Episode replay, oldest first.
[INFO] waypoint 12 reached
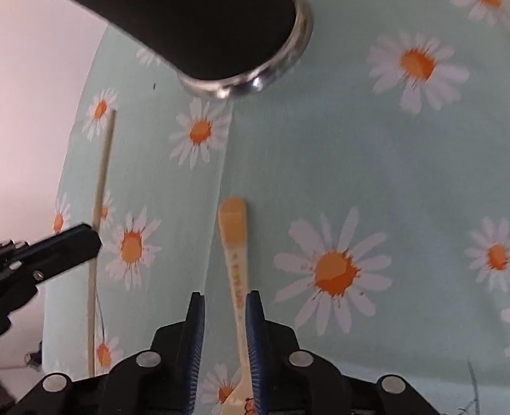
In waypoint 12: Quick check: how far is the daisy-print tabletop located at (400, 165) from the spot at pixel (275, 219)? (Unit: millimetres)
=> 78 mm
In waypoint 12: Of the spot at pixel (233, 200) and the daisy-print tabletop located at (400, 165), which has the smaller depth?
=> The daisy-print tabletop located at (400, 165)
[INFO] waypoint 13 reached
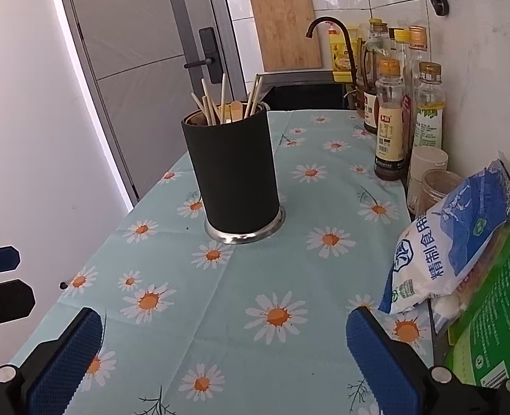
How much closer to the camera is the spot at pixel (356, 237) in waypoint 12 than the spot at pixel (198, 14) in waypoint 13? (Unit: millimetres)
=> 1033 mm
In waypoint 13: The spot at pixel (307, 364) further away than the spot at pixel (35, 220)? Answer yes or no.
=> No
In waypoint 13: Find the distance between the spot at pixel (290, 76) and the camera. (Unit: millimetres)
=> 1235 mm
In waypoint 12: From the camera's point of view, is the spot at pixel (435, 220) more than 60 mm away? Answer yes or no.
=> Yes
